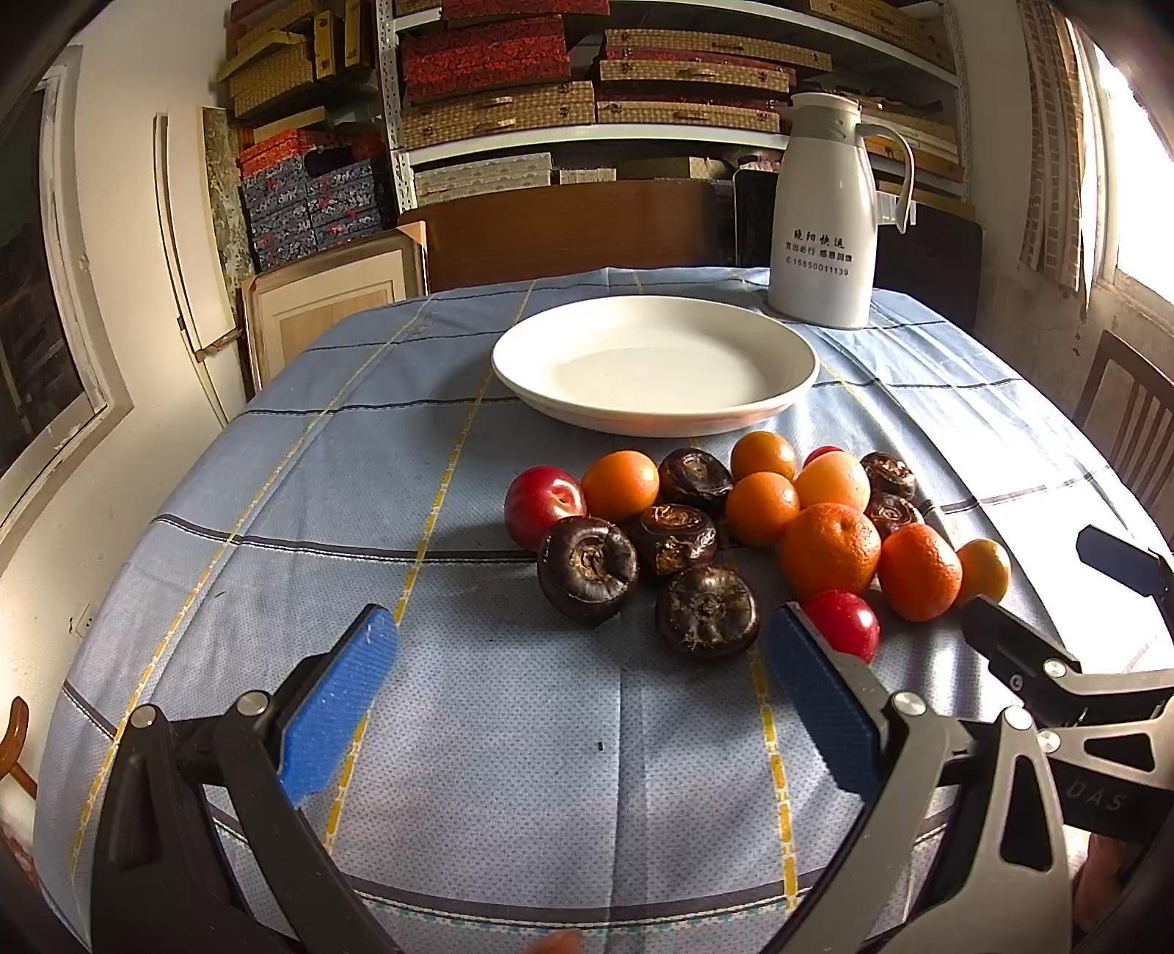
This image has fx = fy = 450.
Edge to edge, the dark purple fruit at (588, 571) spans 42 millimetres.
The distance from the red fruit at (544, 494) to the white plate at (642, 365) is 208 millimetres.
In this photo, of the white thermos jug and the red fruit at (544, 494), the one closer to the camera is the red fruit.
